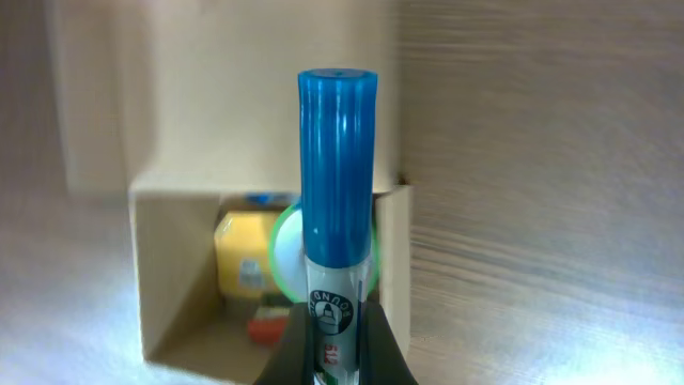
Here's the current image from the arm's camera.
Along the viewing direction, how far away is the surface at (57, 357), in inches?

17.8

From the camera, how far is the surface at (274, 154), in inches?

8.4

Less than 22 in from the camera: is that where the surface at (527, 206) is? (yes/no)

Yes

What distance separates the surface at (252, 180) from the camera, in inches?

8.6

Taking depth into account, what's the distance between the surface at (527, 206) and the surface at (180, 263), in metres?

0.287

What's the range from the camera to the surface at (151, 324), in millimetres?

272

